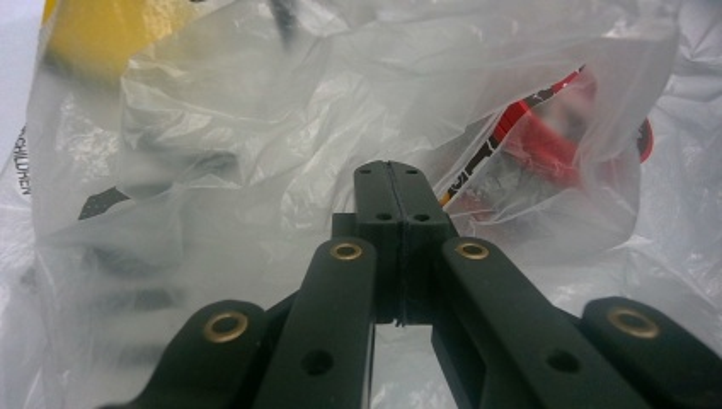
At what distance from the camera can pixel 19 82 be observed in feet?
0.51

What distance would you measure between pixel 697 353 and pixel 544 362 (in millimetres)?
23

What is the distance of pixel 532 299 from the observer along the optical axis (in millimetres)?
61

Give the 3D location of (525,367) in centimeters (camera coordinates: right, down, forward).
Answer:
(2.2, 2.2, 4.9)

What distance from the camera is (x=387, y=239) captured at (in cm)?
8.3

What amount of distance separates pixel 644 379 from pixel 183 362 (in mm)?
63

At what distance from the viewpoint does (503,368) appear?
5.3 centimetres

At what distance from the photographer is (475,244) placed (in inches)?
3.03

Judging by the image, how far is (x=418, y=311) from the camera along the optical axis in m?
0.09

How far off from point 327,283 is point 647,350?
4.9cm

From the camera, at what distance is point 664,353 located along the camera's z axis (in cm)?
5.1

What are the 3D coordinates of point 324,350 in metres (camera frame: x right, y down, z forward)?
(-0.005, 0.021, 0.053)

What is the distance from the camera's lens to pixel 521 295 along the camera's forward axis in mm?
62

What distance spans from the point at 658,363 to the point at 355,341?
42 millimetres

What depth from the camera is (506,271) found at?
6.9cm

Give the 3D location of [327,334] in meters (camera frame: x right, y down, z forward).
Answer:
(-0.005, 0.020, 0.056)
